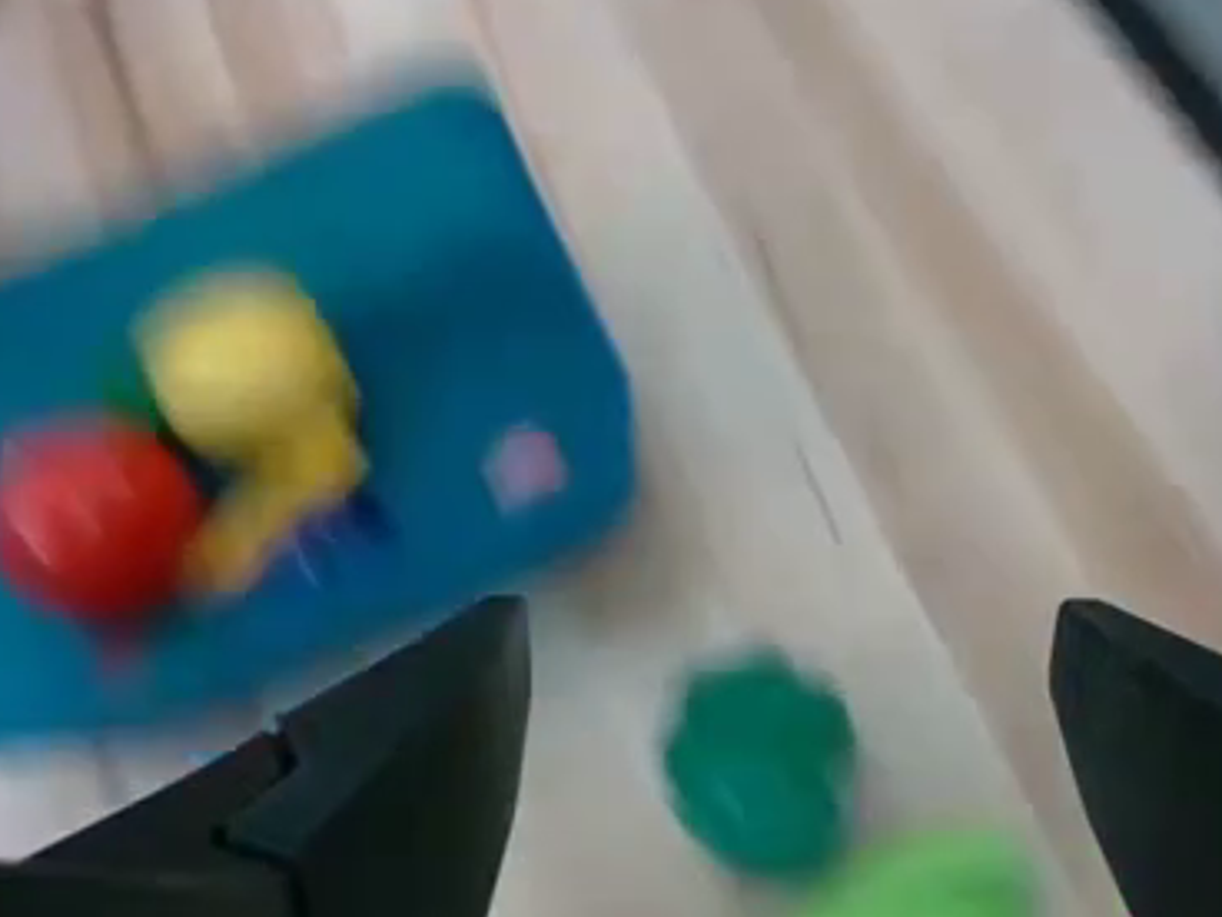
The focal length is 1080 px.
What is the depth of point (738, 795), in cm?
25.5
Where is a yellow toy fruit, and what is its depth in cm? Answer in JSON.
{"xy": [240, 350], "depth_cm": 30.4}
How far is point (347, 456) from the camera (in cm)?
32.5
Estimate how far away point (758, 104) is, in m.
0.382
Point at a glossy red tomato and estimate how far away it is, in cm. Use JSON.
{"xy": [94, 500], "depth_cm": 29.0}
